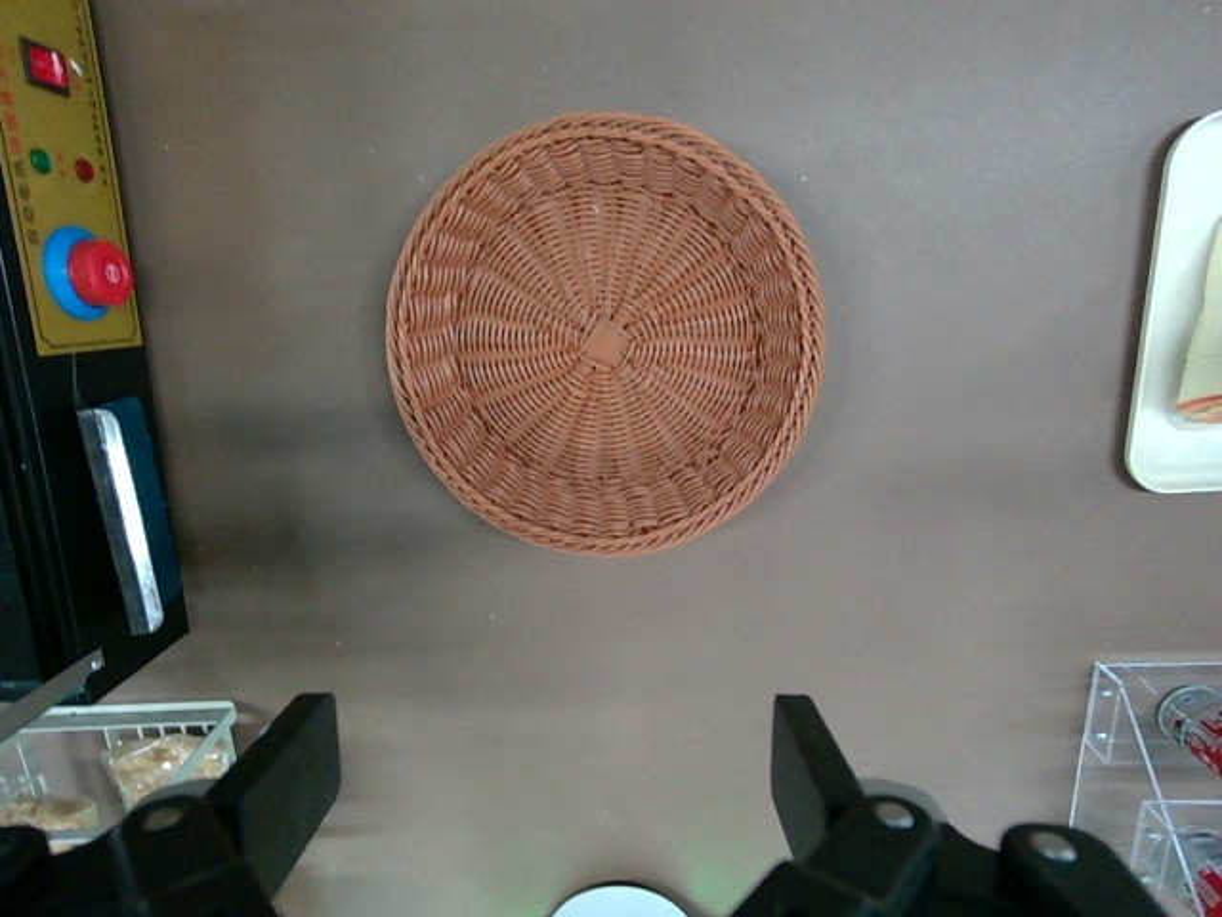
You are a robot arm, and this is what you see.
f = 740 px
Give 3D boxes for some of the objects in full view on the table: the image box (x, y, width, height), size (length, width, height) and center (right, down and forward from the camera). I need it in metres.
1. round wicker basket: [386, 113, 439, 443]; [0.281, 0.280, 0.055]; [-0.006, -0.079, 0.516] m

